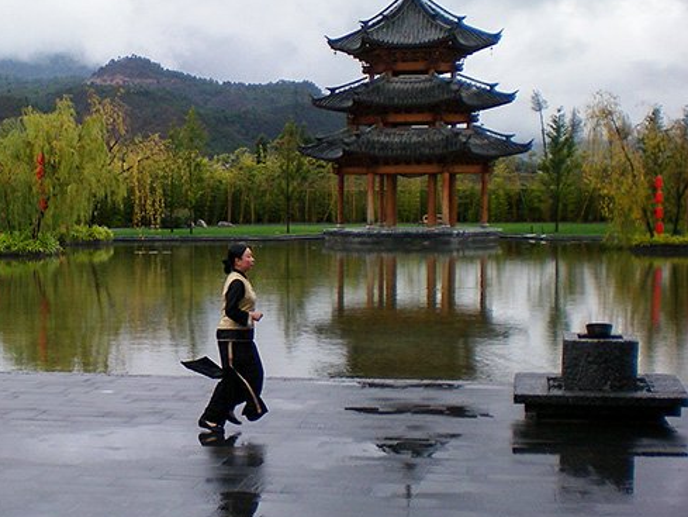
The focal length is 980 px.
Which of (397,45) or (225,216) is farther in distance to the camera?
(225,216)

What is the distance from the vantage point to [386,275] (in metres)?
22.9

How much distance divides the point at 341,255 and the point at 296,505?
84.2 feet

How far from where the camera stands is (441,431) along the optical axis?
6554 millimetres

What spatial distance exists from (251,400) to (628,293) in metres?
12.1

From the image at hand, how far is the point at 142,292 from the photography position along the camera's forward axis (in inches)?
719

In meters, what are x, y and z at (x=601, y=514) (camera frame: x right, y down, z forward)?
(1.26, 1.25, 4.78)

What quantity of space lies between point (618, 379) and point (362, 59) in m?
34.1

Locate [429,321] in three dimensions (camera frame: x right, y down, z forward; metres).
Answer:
(1.21, 0.90, 13.83)

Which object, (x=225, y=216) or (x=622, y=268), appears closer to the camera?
(x=622, y=268)

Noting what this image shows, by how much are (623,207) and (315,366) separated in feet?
76.9

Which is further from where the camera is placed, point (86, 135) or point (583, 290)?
point (86, 135)

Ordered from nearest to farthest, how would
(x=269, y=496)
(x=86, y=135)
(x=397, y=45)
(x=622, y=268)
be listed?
(x=269, y=496) → (x=622, y=268) → (x=86, y=135) → (x=397, y=45)

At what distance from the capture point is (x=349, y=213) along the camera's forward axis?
55902mm

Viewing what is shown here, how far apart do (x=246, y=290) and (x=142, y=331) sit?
642 cm

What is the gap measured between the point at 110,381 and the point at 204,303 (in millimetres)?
7649

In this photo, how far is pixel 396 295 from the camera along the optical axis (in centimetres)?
1793

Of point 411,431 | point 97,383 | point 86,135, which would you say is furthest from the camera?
point 86,135

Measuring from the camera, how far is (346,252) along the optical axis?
106 ft

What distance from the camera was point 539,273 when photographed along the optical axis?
2231cm

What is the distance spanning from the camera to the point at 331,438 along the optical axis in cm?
639

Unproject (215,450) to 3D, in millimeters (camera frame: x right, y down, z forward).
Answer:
(-800, 1196, 6124)

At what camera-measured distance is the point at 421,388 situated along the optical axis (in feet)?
26.7
